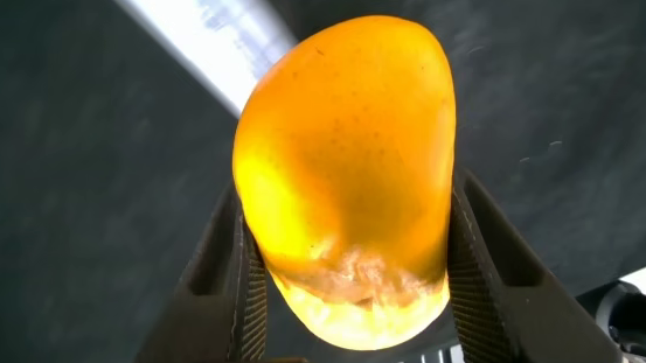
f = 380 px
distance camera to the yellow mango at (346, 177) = 7.6 cm
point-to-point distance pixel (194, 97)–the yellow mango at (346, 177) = 12.6 cm
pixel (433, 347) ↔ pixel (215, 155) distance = 33.3 cm
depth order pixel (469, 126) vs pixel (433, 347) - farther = pixel (433, 347)
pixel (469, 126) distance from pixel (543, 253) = 21.3 cm
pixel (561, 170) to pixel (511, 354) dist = 31.0 cm
